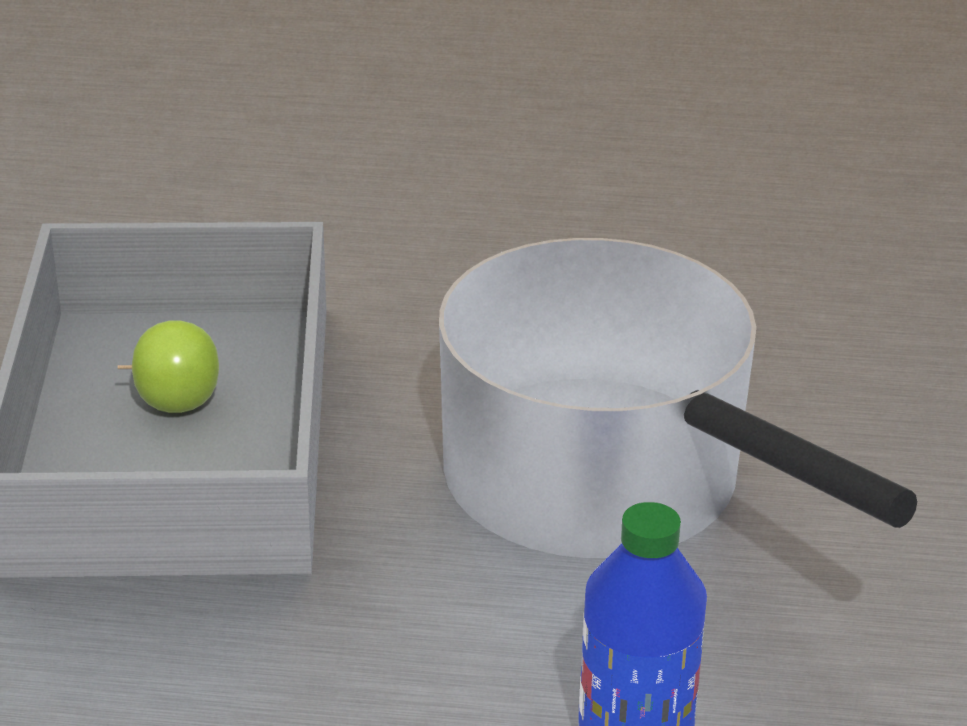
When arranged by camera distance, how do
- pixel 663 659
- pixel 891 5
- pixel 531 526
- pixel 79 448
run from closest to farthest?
1. pixel 663 659
2. pixel 531 526
3. pixel 79 448
4. pixel 891 5

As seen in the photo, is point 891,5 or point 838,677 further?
point 891,5

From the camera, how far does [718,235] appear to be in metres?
1.601

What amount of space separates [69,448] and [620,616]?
0.467 m

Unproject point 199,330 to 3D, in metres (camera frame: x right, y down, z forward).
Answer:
(-0.191, -0.022, 1.373)

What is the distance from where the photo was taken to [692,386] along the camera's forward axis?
54.79 inches

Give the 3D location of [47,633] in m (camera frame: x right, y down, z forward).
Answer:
(-0.258, 0.160, 1.210)

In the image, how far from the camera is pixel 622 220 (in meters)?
1.618

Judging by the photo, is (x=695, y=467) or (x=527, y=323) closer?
(x=695, y=467)

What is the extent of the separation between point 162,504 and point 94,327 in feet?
0.950

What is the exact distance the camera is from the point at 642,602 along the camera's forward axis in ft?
3.438

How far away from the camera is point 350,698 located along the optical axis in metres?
1.167

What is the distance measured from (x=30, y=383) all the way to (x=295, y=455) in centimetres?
18.6

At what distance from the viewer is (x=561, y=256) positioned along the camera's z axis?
137.3 cm

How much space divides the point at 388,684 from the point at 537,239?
0.510 m

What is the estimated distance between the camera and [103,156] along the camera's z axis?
1.695 m

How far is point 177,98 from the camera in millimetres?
1784
